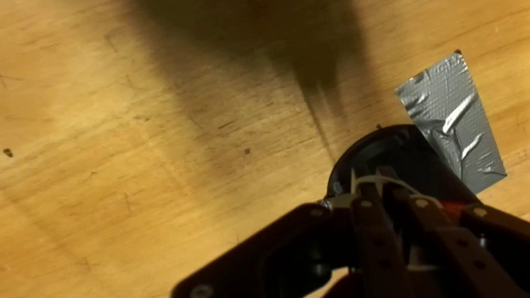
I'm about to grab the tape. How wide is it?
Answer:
To grasp the tape, the gripper must open about 0.046 meters.
